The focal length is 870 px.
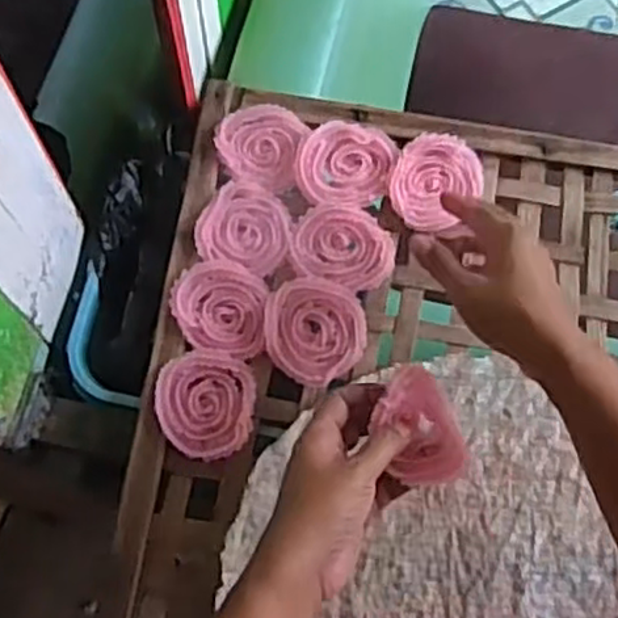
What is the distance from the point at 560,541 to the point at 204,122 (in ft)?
1.399

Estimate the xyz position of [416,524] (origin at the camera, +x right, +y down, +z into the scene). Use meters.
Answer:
(0.079, 0.158, 0.640)

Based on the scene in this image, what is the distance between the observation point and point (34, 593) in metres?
1.424

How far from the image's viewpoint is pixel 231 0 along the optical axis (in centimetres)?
103.0

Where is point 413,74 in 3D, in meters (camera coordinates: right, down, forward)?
(0.166, -0.371, 1.378)

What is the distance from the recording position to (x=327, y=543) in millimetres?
492

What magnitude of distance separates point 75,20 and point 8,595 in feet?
3.085

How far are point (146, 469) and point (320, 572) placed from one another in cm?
19.9

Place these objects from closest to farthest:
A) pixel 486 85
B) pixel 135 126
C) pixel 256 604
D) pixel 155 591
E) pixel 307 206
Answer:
pixel 256 604
pixel 155 591
pixel 307 206
pixel 135 126
pixel 486 85

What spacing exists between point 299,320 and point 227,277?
6.6cm

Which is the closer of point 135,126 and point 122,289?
point 122,289

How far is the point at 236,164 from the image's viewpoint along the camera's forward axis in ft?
2.315

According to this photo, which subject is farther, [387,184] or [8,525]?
[8,525]

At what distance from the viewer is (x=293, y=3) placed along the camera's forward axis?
103.0 cm

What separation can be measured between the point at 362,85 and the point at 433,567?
0.652 m

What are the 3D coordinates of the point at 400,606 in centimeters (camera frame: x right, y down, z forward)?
(6.6, 21.3, 62.4)

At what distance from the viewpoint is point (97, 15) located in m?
0.921

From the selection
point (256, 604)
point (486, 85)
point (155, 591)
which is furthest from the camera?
point (486, 85)

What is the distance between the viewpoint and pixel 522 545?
63.5 cm

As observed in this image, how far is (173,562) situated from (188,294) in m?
0.197

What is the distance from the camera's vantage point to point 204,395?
655 millimetres

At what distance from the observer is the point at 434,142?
0.712 m
